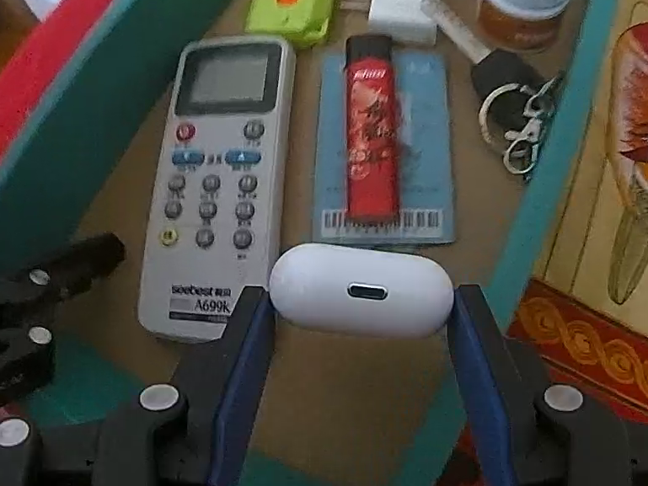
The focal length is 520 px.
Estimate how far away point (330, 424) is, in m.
0.159
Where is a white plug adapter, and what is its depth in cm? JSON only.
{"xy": [404, 2], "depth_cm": 20.3}
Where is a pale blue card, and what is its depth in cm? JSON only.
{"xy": [428, 106], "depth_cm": 19.8}
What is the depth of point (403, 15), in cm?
20.2
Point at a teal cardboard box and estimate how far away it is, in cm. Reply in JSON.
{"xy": [567, 140], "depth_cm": 14.3}
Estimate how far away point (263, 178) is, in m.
0.179
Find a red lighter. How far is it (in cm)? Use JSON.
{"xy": [371, 127], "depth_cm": 18.8}
